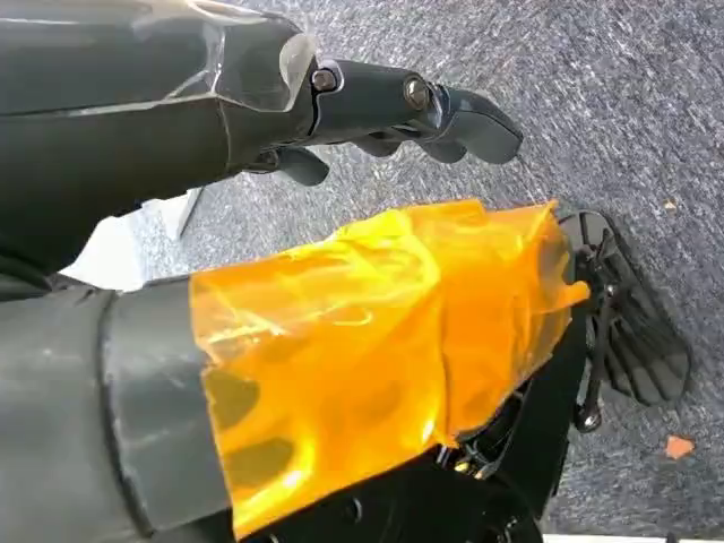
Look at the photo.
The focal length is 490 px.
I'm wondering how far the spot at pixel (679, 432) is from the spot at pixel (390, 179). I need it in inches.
20.4 inches.
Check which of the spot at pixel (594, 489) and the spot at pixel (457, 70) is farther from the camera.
The spot at pixel (457, 70).
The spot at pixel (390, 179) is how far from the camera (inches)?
30.7 inches.
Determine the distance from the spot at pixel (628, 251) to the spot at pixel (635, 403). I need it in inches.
6.7 inches.
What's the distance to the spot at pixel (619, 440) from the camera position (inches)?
21.2 inches.
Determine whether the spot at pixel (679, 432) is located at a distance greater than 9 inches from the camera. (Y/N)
Y.
